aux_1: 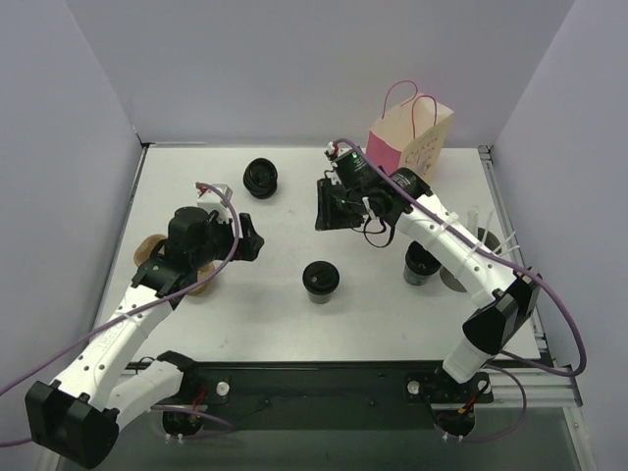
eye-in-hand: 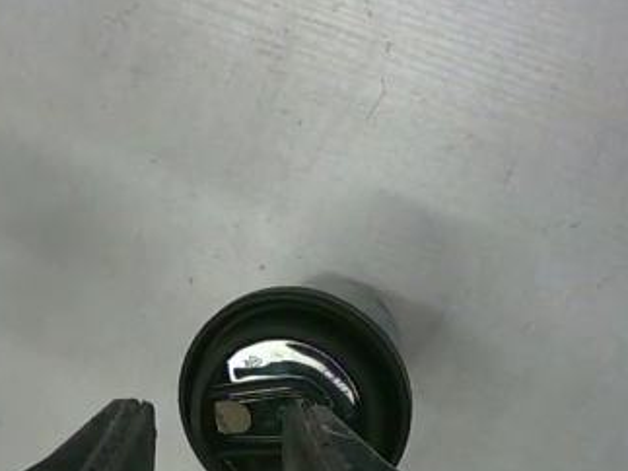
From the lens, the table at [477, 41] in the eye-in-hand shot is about 0.354 m away.
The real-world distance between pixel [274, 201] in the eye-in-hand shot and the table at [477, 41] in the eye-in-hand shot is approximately 0.118 m.
